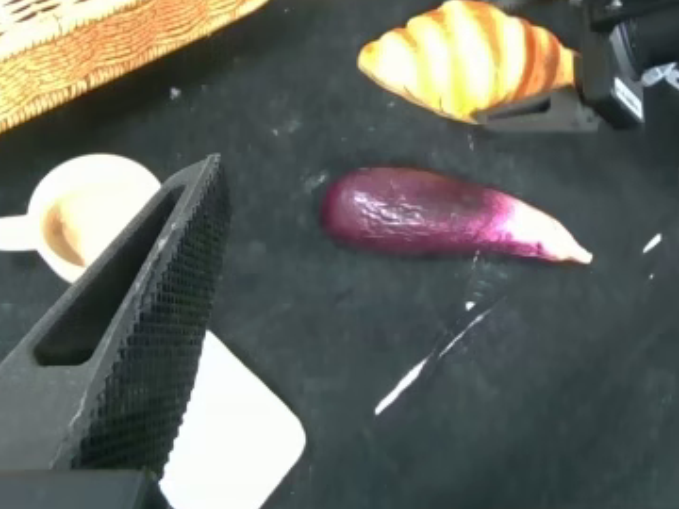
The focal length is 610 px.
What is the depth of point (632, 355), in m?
0.381
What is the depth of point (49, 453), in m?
0.064
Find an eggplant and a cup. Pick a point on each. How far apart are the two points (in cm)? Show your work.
Eggplant: pixel (398, 210), depth ≈ 31.6 cm
Cup: pixel (91, 193), depth ≈ 27.2 cm
Difference in the image plane ≈ 13.8 cm
Depth difference = 31.6 − 27.2 = 4.4 cm
Straight-line distance = √(difference in the image plane² + depth difference²) = √(13.8² + 4.4²) = 14.5 cm
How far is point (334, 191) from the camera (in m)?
0.313
